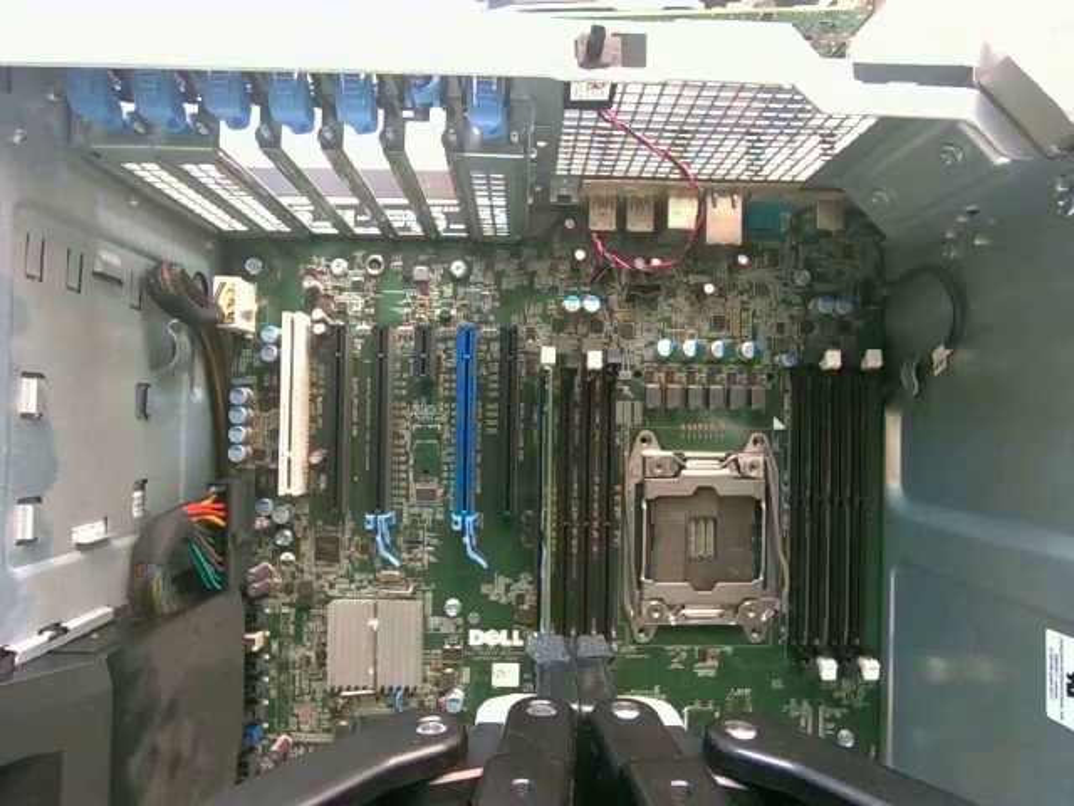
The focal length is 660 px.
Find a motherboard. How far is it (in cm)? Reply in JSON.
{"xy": [505, 445], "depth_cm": 32.3}
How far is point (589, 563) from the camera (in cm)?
32.3
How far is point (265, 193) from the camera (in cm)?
26.3
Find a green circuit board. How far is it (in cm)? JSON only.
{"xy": [740, 294], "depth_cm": 33.1}
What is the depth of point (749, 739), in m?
0.088
